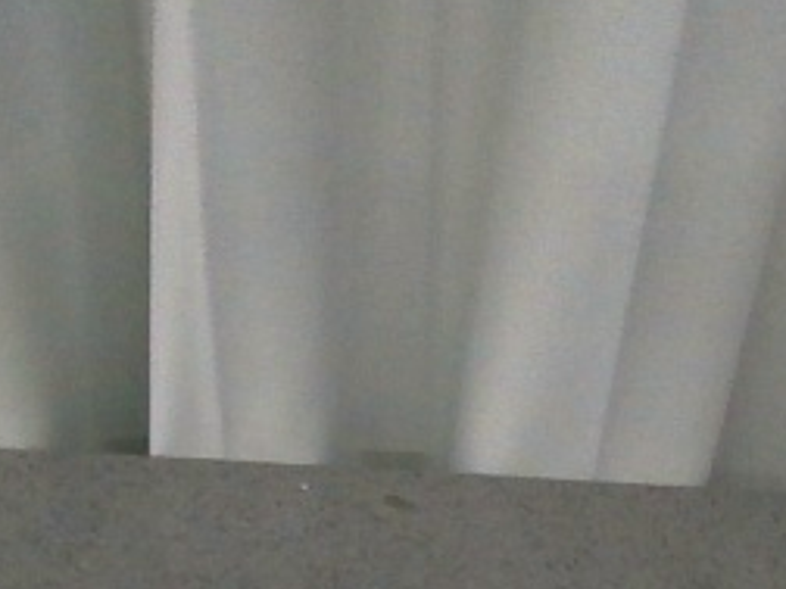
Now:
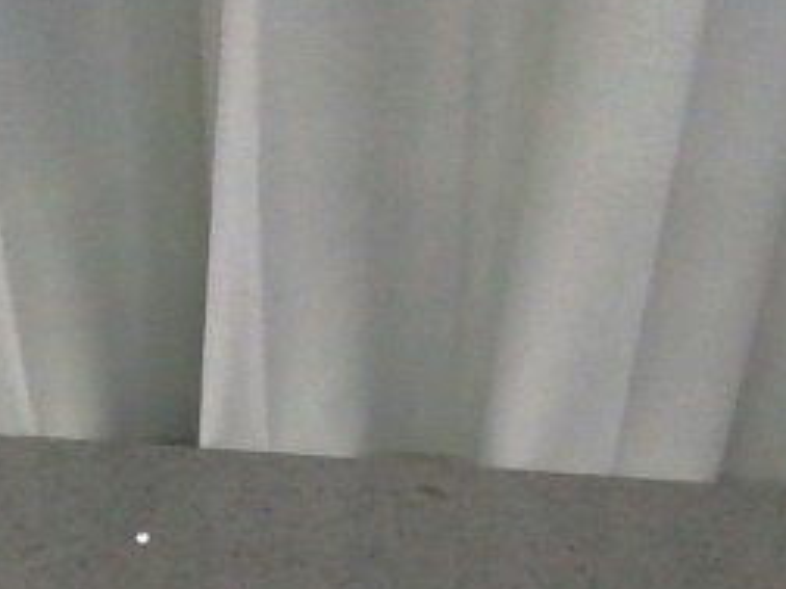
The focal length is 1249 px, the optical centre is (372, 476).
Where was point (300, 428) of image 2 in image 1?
[257, 434]
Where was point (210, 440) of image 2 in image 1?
[161, 448]
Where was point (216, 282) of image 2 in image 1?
[159, 282]
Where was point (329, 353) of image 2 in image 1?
[284, 357]
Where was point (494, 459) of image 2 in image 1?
[467, 465]
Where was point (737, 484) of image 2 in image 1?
[729, 489]
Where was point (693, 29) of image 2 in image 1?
[678, 2]
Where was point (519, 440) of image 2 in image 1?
[493, 445]
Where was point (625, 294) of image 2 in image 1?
[605, 291]
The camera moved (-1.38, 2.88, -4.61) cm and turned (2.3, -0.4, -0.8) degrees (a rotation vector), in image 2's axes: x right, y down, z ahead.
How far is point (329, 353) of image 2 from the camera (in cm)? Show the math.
Same point in image 1: (284, 357)
Lens distortion: small
Corrected for the turn = (284, 357) rotated by (-2.3, 0.4, 0.8) degrees = (294, 406)
Disparity in y = 406 − 353 = 53 px
Pixels from centre = 406 − 476 = -70 px
Depth = (focal length × move down − pixels from centre × move ahead) / disparity = (1249 × 2.88 − (-70) × (-4.61)) / 53 = (3597.12 − 322.7) / 53 = 3274.42 / 53 = 61.8 cm
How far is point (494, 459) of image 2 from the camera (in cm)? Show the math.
Same point in image 1: (467, 465)
Lens distortion: small
Corrected for the turn = (467, 465) rotated by (-2.3, 0.4, 0.8) degrees = (476, 517)
Disparity in y = 517 − 459 = 58 px
Pixels from centre = 517 − 476 = 41 px
Depth = (focal length × move down − pixels from centre × move ahead) / disparity = (1249 × 2.88 − 41 × (-4.61)) / 58 = (3597.12 − (-189.01)) / 58 = 3786.13 / 58 = 65.3 cm
